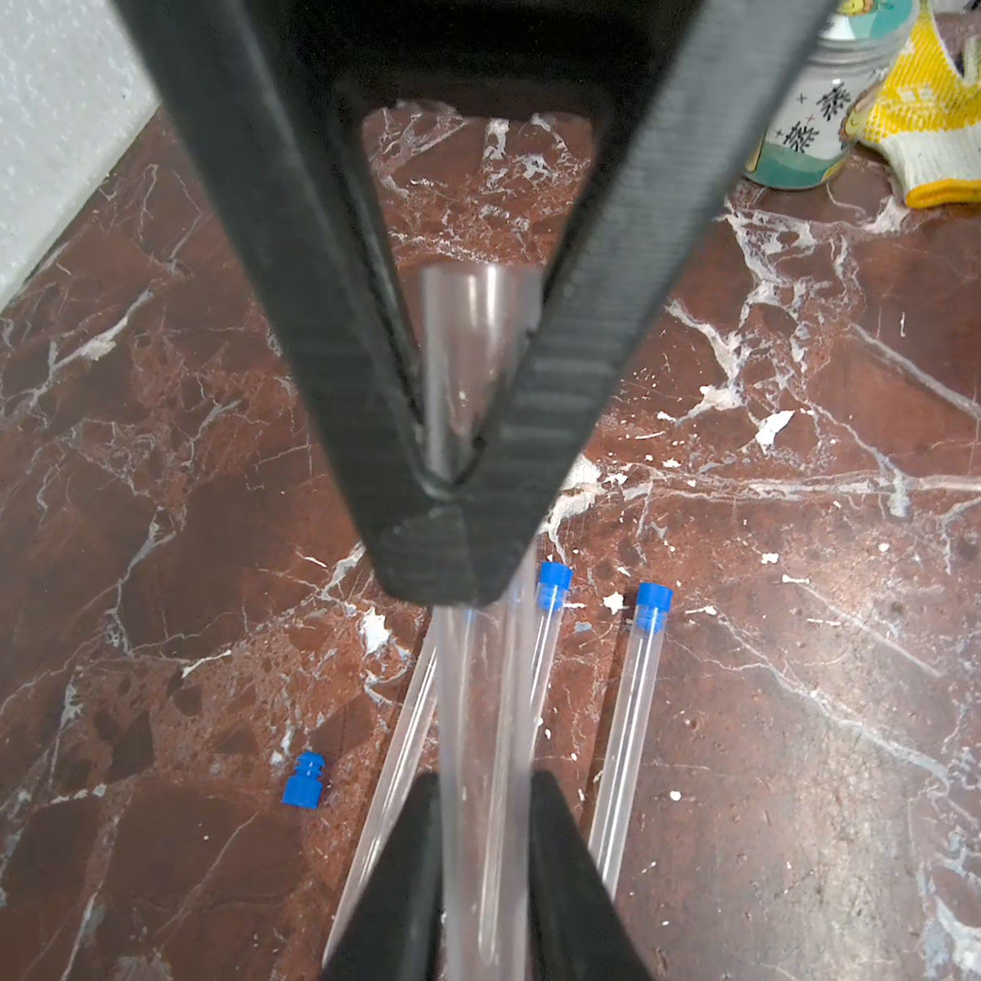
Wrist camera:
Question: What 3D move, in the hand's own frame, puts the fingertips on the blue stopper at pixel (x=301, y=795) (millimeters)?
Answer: Left: 83 mm, down: 138 mm and forward: 99 mm

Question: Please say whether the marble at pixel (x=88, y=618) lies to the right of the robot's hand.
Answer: Nope

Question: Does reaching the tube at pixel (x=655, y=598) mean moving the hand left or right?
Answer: Right

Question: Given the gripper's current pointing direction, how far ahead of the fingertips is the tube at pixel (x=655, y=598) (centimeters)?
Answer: About 15.1 cm

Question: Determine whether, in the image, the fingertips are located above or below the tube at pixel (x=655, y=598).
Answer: Below

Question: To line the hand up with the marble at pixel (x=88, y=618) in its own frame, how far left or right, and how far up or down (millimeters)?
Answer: Left: 223 mm and down: 113 mm

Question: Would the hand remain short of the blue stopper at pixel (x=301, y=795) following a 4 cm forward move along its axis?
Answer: Yep

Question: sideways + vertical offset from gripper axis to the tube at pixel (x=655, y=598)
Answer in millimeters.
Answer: Right: 80 mm and down: 76 mm

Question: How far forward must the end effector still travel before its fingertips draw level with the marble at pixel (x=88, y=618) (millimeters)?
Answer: About 182 mm

